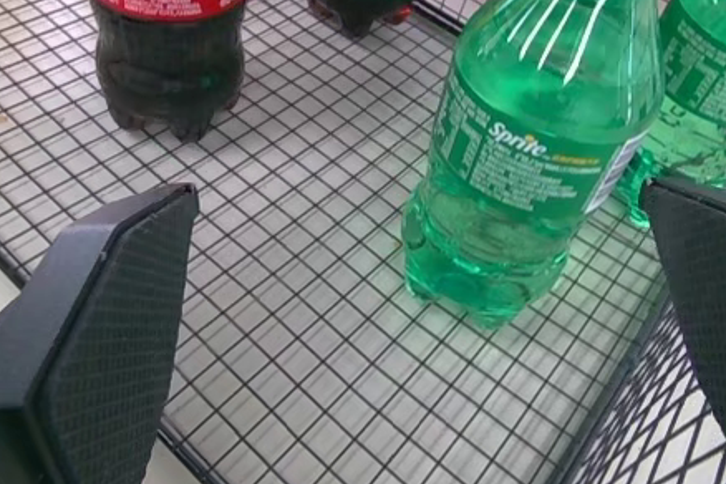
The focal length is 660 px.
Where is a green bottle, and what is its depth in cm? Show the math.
Position in the image: (541, 110)
Edges: (463, 33), (640, 140)
Span in pixels = sqrt((640 - 463)**2 + (140 - 33)**2) = 207 px
True span ~ 5.9 cm
Depth = focal length * true span / span in pixels = 660 * 5.9 / 207 = 18.8 cm
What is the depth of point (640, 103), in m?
0.183
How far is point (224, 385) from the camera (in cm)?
21.9
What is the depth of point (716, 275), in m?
0.082
